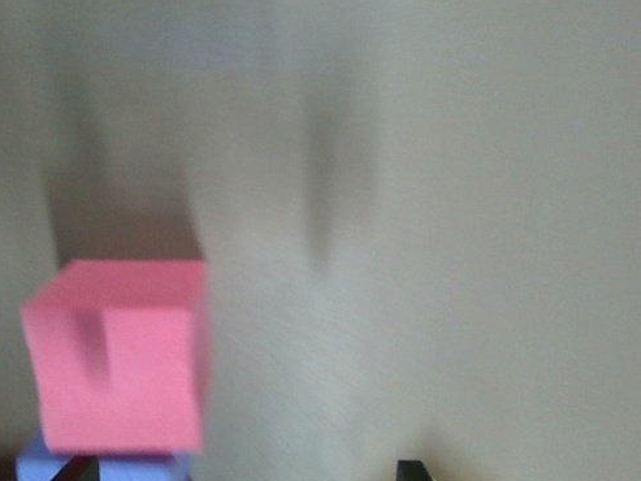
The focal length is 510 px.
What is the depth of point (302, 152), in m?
0.216
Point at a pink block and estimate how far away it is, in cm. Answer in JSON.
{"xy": [116, 329], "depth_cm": 17.5}
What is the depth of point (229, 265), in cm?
23.2
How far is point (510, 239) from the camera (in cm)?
23.5
